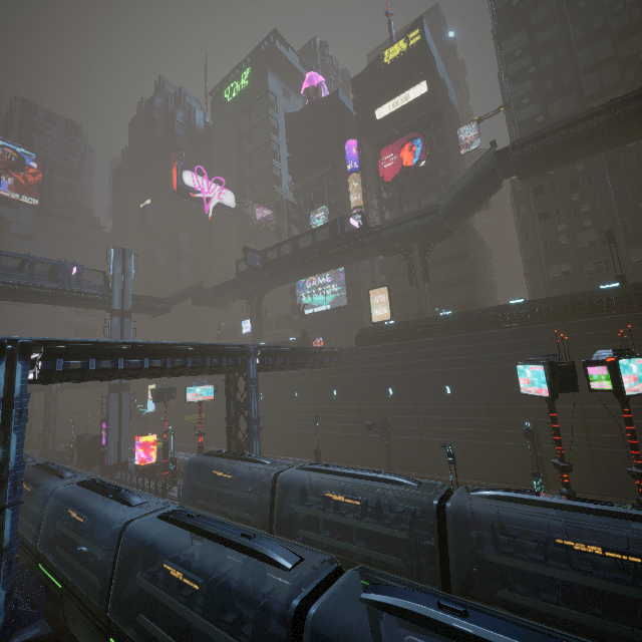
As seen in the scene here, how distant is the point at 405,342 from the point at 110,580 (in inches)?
1020

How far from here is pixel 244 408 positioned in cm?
2562

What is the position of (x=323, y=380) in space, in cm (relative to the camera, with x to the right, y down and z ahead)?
(28, 673, 3619)

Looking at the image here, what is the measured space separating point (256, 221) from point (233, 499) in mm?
59422

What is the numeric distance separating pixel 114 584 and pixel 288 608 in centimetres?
670

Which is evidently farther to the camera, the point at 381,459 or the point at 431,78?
the point at 431,78

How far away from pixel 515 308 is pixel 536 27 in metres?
34.9

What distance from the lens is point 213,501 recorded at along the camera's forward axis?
22.1 metres

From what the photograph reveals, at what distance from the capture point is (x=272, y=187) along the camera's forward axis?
219ft

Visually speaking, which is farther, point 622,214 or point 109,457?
point 109,457

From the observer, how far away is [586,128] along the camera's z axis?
24500 mm

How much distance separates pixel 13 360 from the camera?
16062 millimetres

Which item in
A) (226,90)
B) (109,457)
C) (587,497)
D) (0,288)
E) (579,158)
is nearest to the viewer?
(587,497)

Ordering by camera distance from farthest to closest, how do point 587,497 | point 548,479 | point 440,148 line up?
point 440,148 > point 548,479 > point 587,497

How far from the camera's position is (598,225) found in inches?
1246

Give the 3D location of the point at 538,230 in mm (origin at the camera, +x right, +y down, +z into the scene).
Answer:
(22369, -9350, 33062)

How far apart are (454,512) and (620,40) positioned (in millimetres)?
47211

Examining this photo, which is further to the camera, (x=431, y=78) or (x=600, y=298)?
(x=431, y=78)

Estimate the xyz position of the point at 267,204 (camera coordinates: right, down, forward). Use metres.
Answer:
(-11.41, -24.85, 68.25)

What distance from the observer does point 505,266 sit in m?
77.5

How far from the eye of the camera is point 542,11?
119ft

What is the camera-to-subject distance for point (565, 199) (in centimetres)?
3344

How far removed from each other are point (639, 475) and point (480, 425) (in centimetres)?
1453
